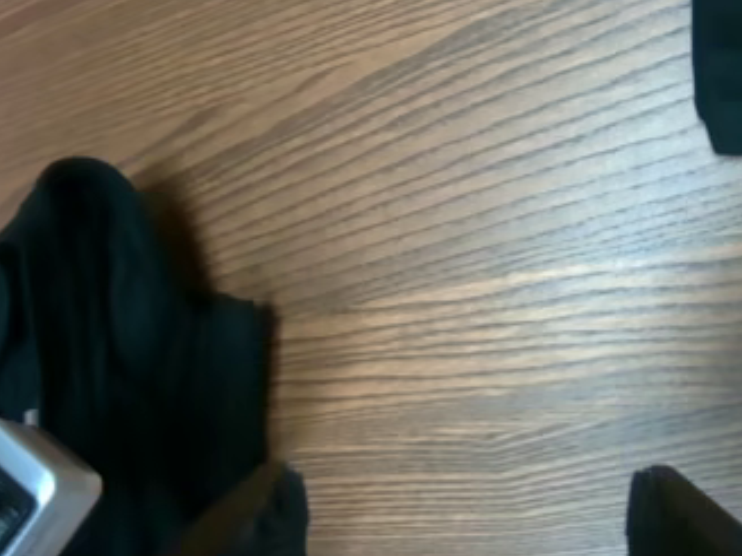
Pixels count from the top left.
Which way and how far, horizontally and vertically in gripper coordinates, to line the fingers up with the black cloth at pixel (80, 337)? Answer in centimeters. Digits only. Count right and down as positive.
(-19.0, 12.4)
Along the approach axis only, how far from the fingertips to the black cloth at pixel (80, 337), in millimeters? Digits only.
232
